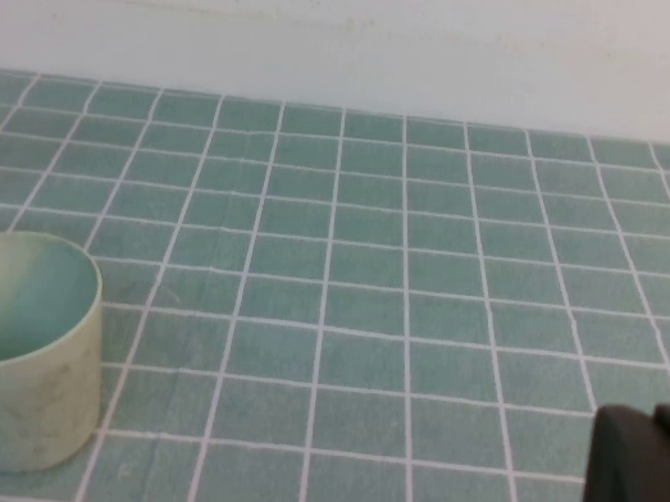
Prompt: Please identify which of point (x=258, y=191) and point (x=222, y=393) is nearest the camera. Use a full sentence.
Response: Of point (x=258, y=191) and point (x=222, y=393), the lower depth value goes to point (x=222, y=393).

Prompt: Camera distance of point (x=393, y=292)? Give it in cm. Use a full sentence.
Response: The estimated depth of point (x=393, y=292) from the camera is 48.5 cm.

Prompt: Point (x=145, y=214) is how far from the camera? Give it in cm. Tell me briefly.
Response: The camera sees point (x=145, y=214) at a depth of 51.5 cm.

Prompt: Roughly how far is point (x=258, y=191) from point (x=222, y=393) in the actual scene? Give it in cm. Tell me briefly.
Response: The distance separating point (x=258, y=191) and point (x=222, y=393) is roughly 18.0 cm.

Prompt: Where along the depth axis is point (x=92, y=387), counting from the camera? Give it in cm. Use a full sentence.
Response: The distance from the camera to point (x=92, y=387) comes out to 35.9 cm.

